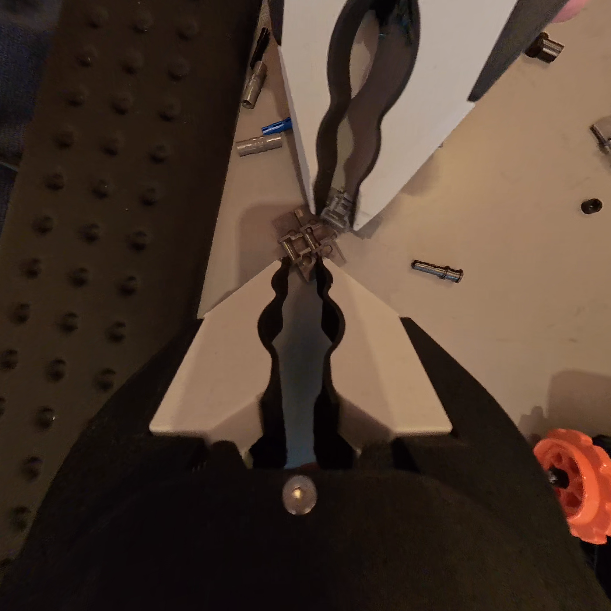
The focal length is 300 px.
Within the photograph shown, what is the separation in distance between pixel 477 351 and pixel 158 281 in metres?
0.162

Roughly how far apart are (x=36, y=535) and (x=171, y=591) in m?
0.027

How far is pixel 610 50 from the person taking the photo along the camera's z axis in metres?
0.159

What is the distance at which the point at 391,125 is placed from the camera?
96 millimetres

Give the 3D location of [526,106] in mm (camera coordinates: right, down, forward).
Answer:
(122, -111, 159)

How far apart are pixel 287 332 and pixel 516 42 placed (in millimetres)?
133

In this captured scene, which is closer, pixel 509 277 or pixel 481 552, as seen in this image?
pixel 481 552

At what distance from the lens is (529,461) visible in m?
0.060

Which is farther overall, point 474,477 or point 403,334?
point 403,334

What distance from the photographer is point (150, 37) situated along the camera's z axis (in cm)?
14.0

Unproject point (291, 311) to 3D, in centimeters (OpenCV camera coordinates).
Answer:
(-0.8, 0.2, 15.7)

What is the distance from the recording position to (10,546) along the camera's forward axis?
133 mm

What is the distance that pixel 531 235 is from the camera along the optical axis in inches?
6.17

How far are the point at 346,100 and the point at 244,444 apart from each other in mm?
120

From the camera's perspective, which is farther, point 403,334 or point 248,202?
point 248,202

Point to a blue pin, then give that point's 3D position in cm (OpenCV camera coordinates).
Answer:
(276, 126), at (-1.6, -9.8, 15.5)

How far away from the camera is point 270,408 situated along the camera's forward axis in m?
0.075

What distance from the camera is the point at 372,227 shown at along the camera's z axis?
0.518 feet

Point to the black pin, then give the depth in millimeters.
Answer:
(437, 271), 151 millimeters

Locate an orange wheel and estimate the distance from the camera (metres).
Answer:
[580, 497], 0.124 metres

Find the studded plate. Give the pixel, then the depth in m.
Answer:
(102,204), 0.138 m
